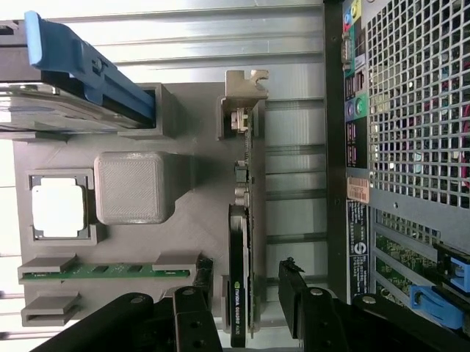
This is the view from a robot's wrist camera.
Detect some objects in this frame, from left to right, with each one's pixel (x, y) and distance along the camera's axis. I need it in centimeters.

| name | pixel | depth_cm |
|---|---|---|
| gray plastic block | [32, 136] | 21.1 |
| gray plastic block | [49, 309] | 23.6 |
| gray plastic block | [51, 262] | 23.9 |
| green RAM stick | [78, 270] | 24.0 |
| gray plastic block | [132, 187] | 11.1 |
| gray plastic block | [168, 108] | 22.5 |
| gray plastic block | [169, 261] | 24.1 |
| gray component tray | [199, 221] | 25.5 |
| gray plastic block | [225, 309] | 21.8 |

